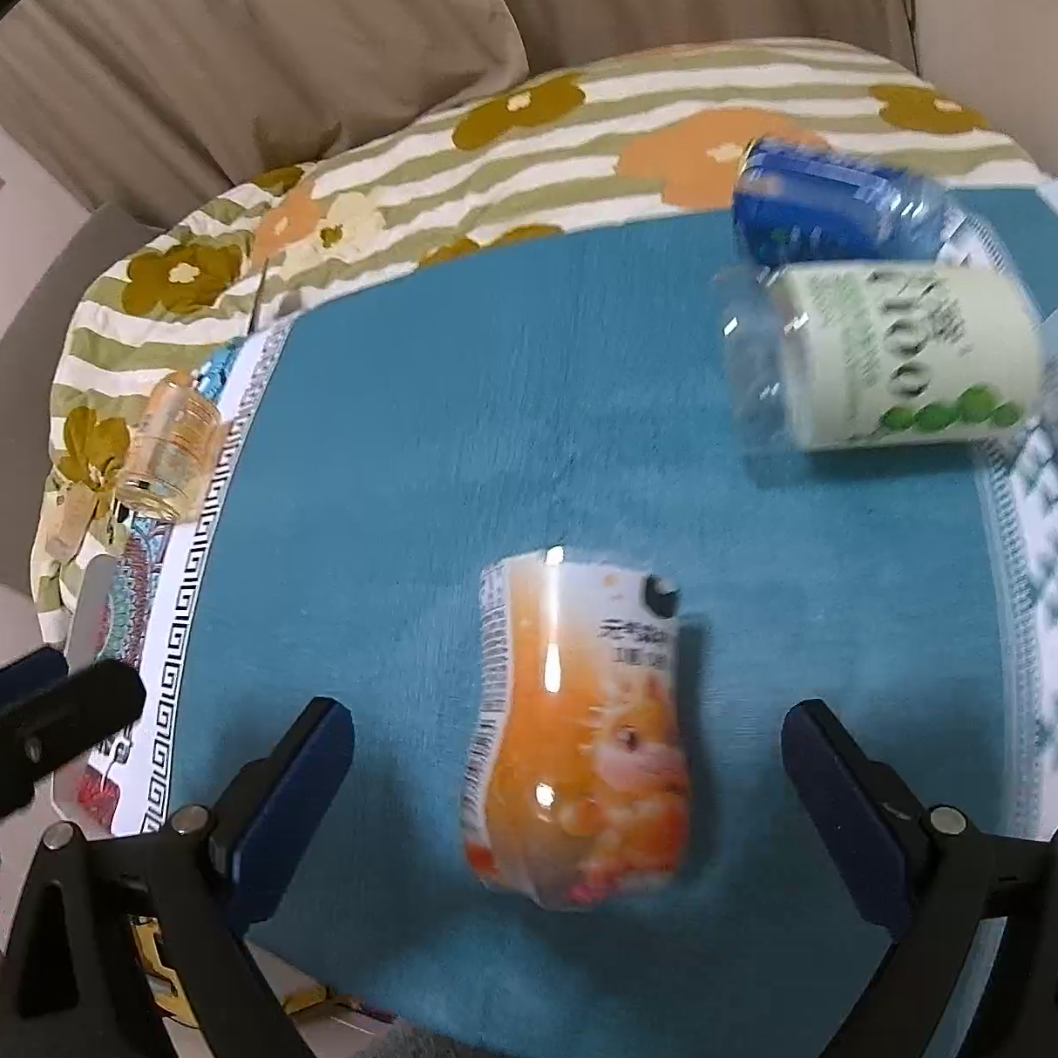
Comparing how far the orange cup @ (584,735) and the blue cup @ (832,203) are from the camera, the nearer is the orange cup.
Measured across, the orange cup @ (584,735) comes to 50mm.
Measured from the camera, the green-labelled cup @ (885,364) is 124mm away.
